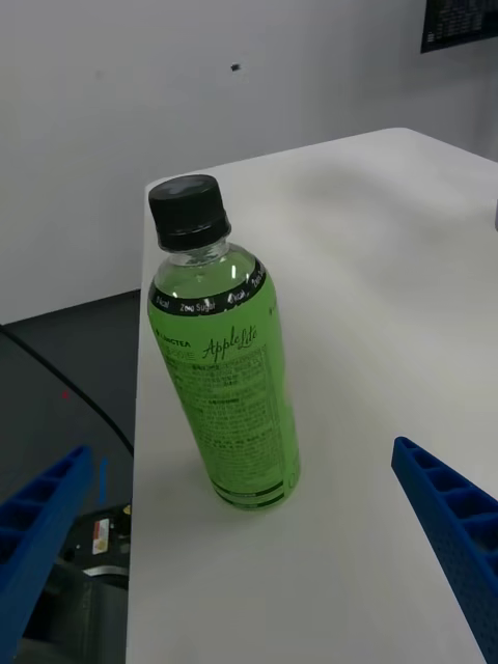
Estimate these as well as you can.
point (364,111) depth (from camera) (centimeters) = 169
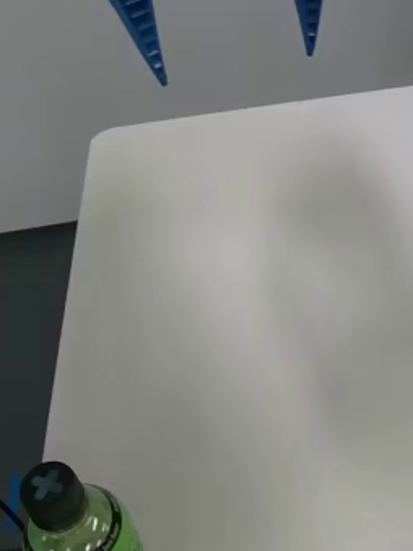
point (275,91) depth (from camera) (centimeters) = 191
